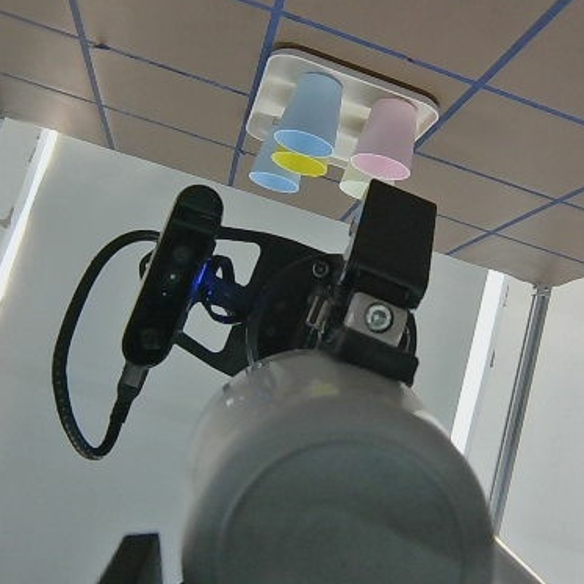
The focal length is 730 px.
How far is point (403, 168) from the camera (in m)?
0.894
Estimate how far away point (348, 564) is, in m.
0.135
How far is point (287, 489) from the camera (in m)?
0.134
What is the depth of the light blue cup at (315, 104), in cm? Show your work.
Actual size: about 9.6 cm
Endpoints: (300, 152), (325, 76)
Apparent size = sqrt((325 - 300)^2 + (152 - 76)^2) = 80 px
Distance = focal length * actual size / apparent size = 730 * 9.6 / 80 = 87.6 cm
